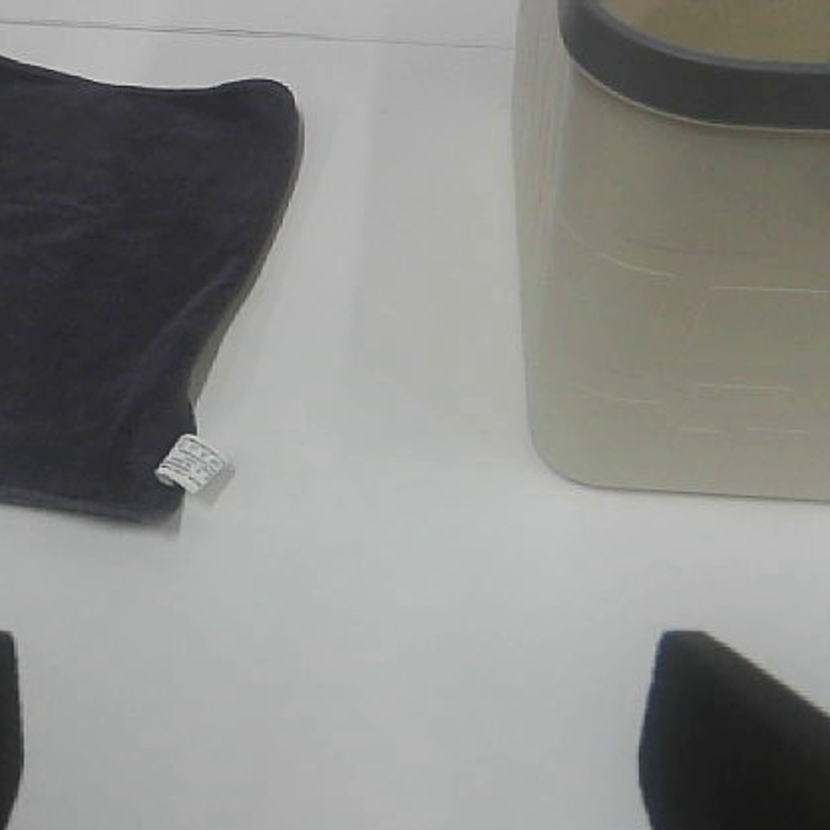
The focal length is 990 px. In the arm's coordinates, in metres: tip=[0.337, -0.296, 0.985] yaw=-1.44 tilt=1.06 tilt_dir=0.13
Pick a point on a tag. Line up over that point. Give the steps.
Tag: pixel (196, 468)
Spot straight below the gripper: below the image
Error right in the image: about -0.051 m
Error up in the image: about 0.216 m
Image right, in the arm's axes = (cos(yaw), sin(yaw)) = (cos(-1.44), sin(-1.44)) = (0.130, -0.991)
Image up, in the arm's axes = (-sin(yaw), cos(yaw)) = (0.991, 0.130)
Move = error right * image right + error up * image up = -0.051 * (0.130, -0.991) + 0.216 * (0.991, 0.130) = (0.207, 0.079) m
Goal = tip + move = (0.337, -0.296) + (0.207, 0.079) = (0.544, -0.217) m
Length of the move = sqrt(0.207^2 + 0.079^2) = 0.222 m
Already lined up (within 0.02 m)? 0.222 >= 0.02, so no
